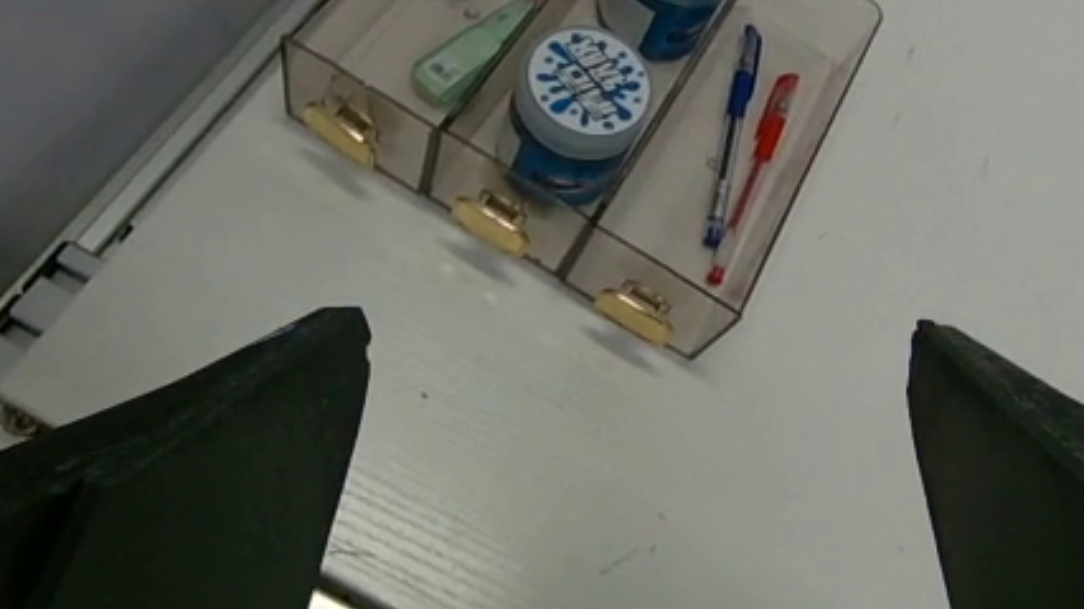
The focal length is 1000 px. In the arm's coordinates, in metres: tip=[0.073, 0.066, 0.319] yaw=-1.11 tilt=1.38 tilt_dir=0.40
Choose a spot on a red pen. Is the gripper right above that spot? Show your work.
Red pen: at (762, 173)
Going straight down, the gripper lands at: (413, 601)
Error right in the picture ~ 0.163 m
Error up in the picture ~ 0.235 m
Picture right, in the arm's axes = (cos(yaw), sin(yaw)) = (cos(-1.11), sin(-1.11)) = (0.445, -0.896)
Picture up, in the arm's axes = (-sin(yaw), cos(yaw)) = (0.896, 0.445)
Move = error right * picture right + error up * picture up = 0.163 * (0.445, -0.896) + 0.235 * (0.896, 0.445) = (0.283, -0.041) m
Target = tip + move = (0.073, 0.066) + (0.283, -0.041) = (0.356, 0.025) m
Length of the move = sqrt(0.283**2 + (-0.041)**2) = 0.286 m
Lined up (within 0.02 m)? 0.286 >= 0.02, so no
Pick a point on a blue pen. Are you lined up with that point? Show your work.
Blue pen: at (732, 128)
Going straight down, the gripper lands at: (413, 601)
Error right in the picture ~ 0.142 m
Error up in the picture ~ 0.258 m
Picture right, in the arm's axes = (cos(yaw), sin(yaw)) = (cos(-1.11), sin(-1.11)) = (0.445, -0.896)
Picture up, in the arm's axes = (-sin(yaw), cos(yaw)) = (0.896, 0.445)
Move = error right * picture right + error up * picture up = 0.142 * (0.445, -0.896) + 0.258 * (0.896, 0.445) = (0.294, -0.012) m
Target = tip + move = (0.073, 0.066) + (0.294, -0.012) = (0.367, 0.054) m
Length of the move = sqrt(0.294**2 + (-0.012)**2) = 0.294 m
Lined up (within 0.02 m)? 0.294 >= 0.02, so no
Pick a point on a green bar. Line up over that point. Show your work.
Green bar: at (473, 57)
Going straight down, the gripper lands at: (413, 601)
Error right in the picture ~ -0.005 m, after correcting for the viewing angle (in raw pixels, the point is right of the landing spot)
Error up in the picture ~ 0.265 m
Picture right, in the arm's axes = (cos(yaw), sin(yaw)) = (cos(-1.11), sin(-1.11)) = (0.445, -0.896)
Picture up, in the arm's axes = (-sin(yaw), cos(yaw)) = (0.896, 0.445)
Move = error right * picture right + error up * picture up = -0.005 * (0.445, -0.896) + 0.265 * (0.896, 0.445) = (0.235, 0.122) m
Target = tip + move = (0.073, 0.066) + (0.235, 0.122) = (0.308, 0.188) m
Length of the move = sqrt(0.235**2 + 0.122**2) = 0.265 m
Lined up before the move (within 0.02 m)? 0.265 >= 0.02, so no
